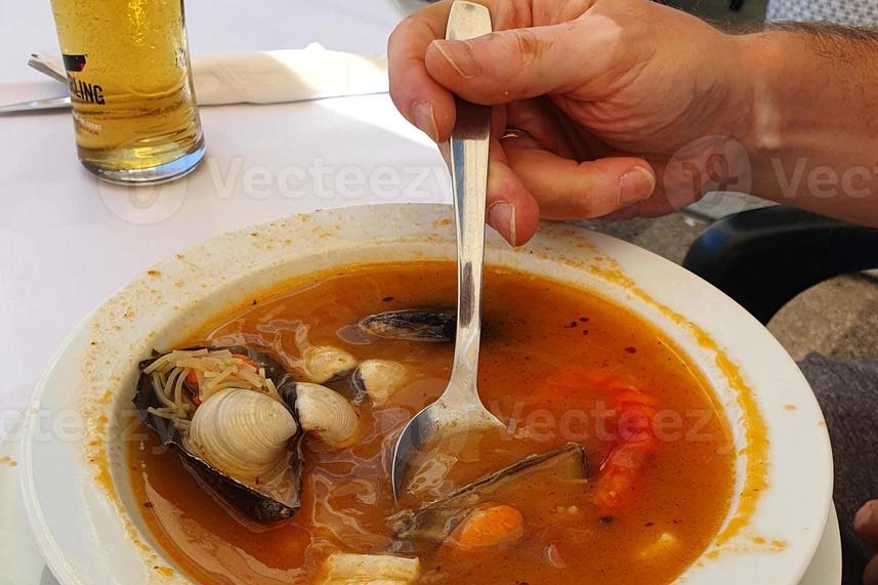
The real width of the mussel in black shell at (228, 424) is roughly 4.2 cm.
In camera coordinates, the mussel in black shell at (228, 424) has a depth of 44.8 cm.
